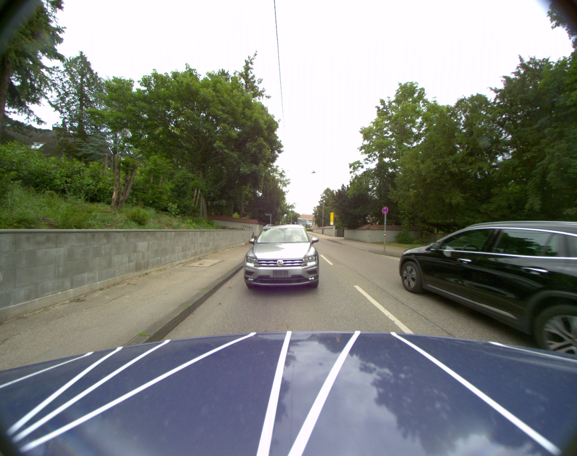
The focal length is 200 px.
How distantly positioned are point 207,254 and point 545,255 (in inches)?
398

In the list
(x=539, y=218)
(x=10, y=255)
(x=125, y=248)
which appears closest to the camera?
(x=10, y=255)

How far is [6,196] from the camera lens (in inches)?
177

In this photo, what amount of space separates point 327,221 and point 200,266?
2013 inches

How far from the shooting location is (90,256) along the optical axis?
3.99 m

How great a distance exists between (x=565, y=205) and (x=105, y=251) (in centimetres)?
1713

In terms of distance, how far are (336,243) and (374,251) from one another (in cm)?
718

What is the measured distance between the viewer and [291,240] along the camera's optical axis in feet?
21.4

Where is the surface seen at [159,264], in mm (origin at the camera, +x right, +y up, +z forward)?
(-3911, -1016, 6097)

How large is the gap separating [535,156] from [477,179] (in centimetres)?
240

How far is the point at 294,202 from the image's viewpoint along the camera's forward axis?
38330mm

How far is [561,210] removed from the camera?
10.6m

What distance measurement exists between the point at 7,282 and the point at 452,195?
1712cm

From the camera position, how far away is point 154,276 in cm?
587

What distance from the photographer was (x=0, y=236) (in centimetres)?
351

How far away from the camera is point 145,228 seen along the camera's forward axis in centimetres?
715

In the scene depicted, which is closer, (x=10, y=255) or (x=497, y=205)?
(x=10, y=255)

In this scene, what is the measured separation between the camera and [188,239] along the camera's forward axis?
25.6 ft

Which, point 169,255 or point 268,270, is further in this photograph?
point 169,255

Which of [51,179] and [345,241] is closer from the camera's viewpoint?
[51,179]

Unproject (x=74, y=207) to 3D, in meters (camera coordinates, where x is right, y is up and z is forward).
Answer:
(-6.63, 0.71, 6.24)

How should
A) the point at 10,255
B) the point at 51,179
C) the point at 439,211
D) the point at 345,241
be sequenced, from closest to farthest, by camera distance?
the point at 10,255, the point at 51,179, the point at 439,211, the point at 345,241

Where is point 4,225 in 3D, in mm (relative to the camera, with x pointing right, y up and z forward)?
(-5736, 103, 4070)
